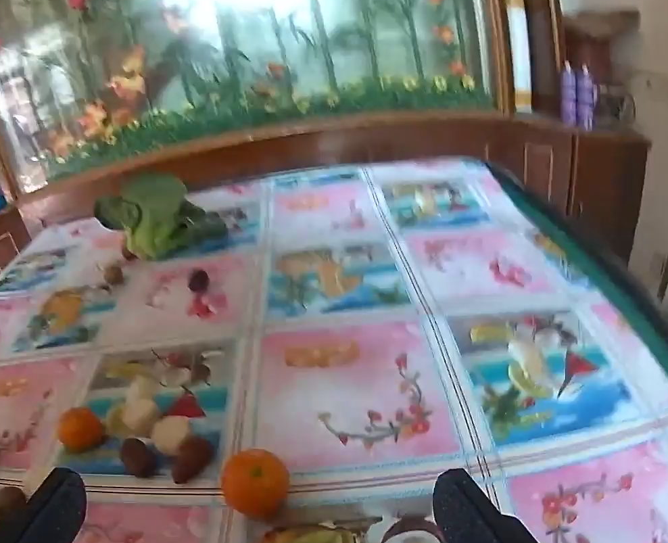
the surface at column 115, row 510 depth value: 19.0 cm
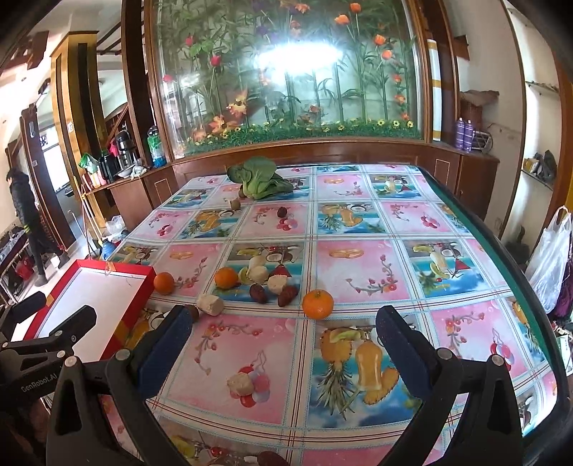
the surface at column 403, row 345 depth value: 7.2 cm
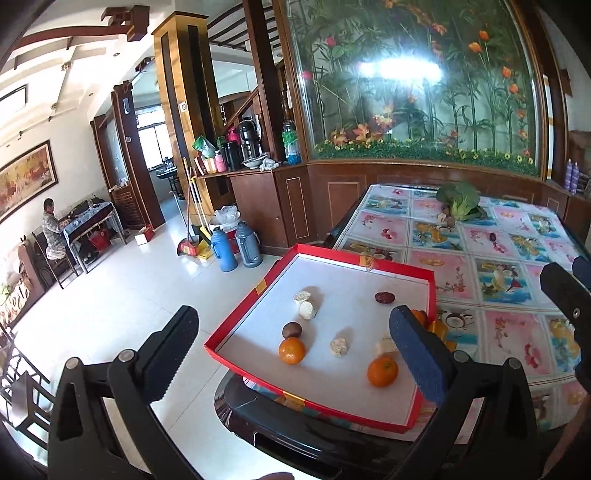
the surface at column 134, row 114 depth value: 240.5 cm
